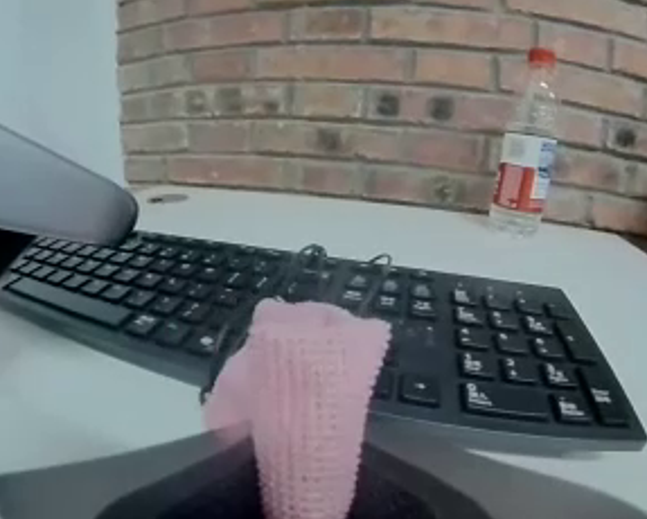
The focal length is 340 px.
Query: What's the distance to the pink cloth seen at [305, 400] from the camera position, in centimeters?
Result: 7.1 centimeters
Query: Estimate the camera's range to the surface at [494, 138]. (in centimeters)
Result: 45.4 centimeters
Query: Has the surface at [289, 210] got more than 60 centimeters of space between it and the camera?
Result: no
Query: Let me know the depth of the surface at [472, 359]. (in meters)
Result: 0.141 meters
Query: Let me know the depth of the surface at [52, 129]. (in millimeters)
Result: 462 millimeters
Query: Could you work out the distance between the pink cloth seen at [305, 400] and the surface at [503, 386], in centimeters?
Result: 9.8 centimeters
